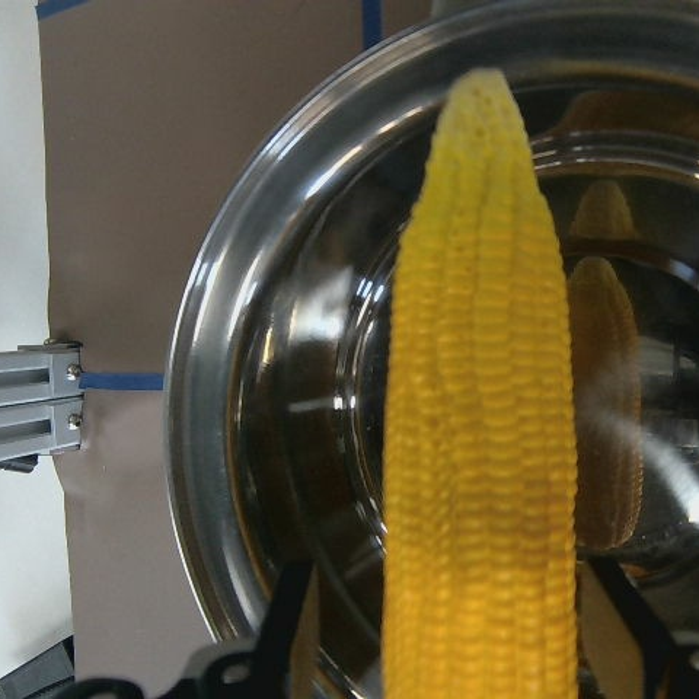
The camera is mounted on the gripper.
How far do the fingertips need to slide left or right to match up with the corn near (479, 430) in mm? 6 millimeters right
Camera-to-corn near (479, 430) range in mm? 141 millimeters
wrist cam: the corn near (479, 430) above or below the jaws' center line, how far
In mm, please. 43 millimeters up
